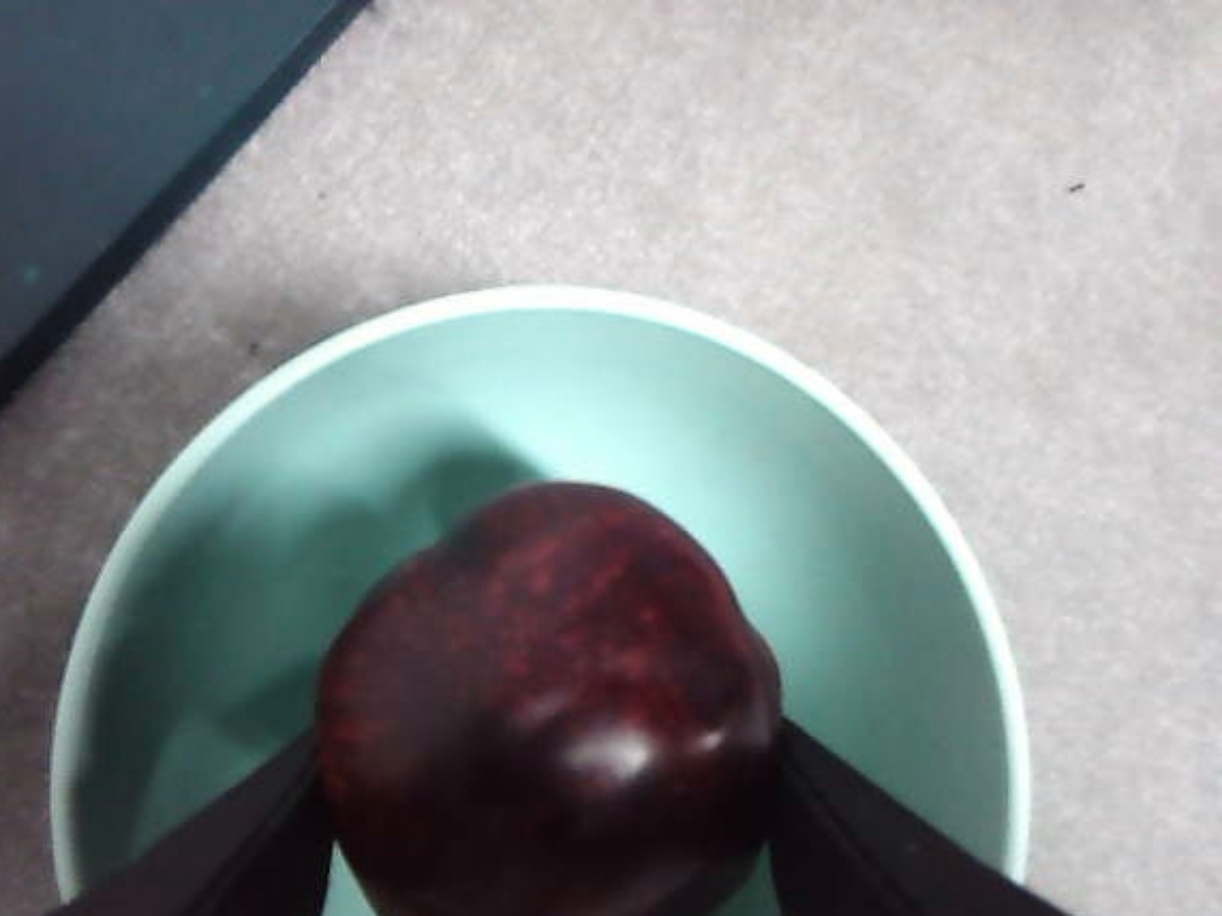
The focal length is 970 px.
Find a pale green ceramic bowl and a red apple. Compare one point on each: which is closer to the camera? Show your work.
Pale green ceramic bowl: pixel (349, 459), depth ≈ 15.2 cm
Red apple: pixel (548, 696), depth ≈ 8.9 cm
Compare the depths: 8.9 < 15.2
Closer to the camera: red apple
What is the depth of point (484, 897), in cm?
8.9
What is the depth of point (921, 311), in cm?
20.4
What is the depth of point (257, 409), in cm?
12.8
